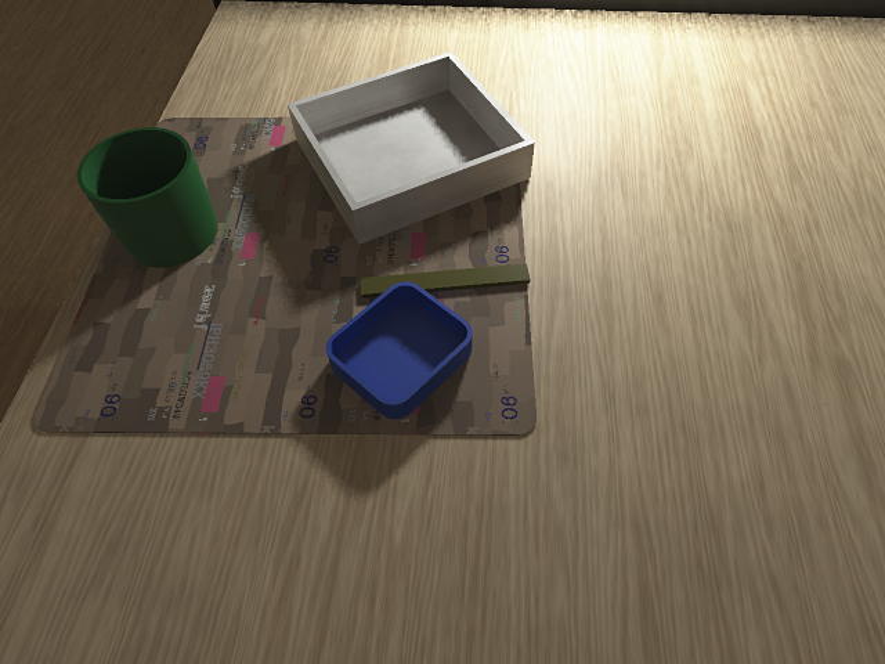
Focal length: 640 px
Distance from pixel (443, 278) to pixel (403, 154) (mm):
167 millimetres
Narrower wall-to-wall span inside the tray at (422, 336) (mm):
76 millimetres
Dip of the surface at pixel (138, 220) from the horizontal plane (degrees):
88 degrees
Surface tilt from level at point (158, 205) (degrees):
89 degrees
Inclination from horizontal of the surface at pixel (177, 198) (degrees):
89 degrees
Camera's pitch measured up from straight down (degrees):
34 degrees
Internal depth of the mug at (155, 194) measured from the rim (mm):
80 millimetres
